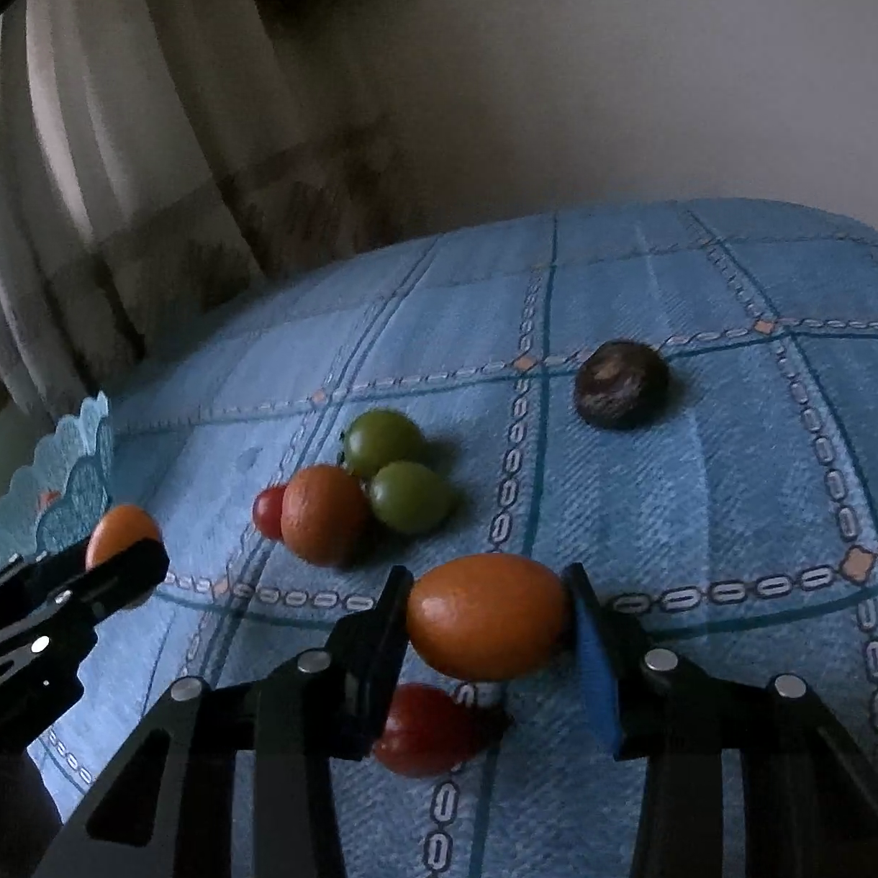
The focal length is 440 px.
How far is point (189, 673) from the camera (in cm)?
14.3
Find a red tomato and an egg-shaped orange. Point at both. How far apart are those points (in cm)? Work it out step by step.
Red tomato: at (423, 730), depth ~ 9.7 cm
Egg-shaped orange: at (488, 615), depth ~ 9.5 cm
Difference across the image ~ 3.8 cm
Depth difference = 9.7 - 9.5 = 0.2 cm
Total distance = sqrt(difference across the image**2 + depth difference**2) = sqrt(3.8**2 + 0.2**2) = 3.8 cm
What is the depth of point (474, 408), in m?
0.209
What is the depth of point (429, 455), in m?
0.196
